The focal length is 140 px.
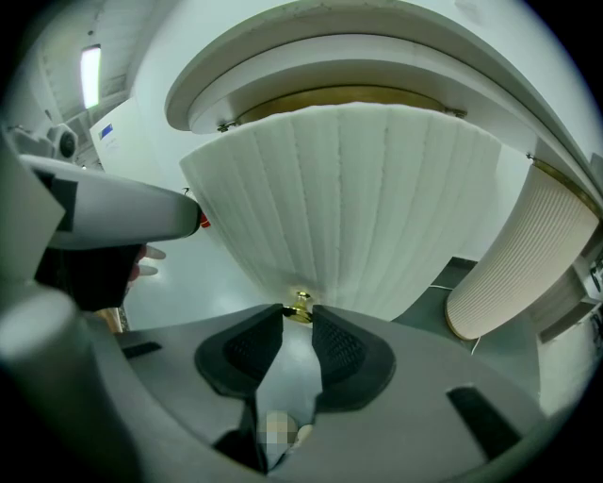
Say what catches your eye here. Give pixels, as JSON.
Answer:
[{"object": "brass knob", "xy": [300, 305]}]

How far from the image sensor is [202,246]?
1209 mm

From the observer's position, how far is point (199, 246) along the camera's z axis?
121.4cm

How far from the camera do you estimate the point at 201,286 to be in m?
0.879

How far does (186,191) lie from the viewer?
1204 millimetres

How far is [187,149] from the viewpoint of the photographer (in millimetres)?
983

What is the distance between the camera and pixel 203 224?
4.732ft

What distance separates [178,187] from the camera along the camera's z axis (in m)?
1.575
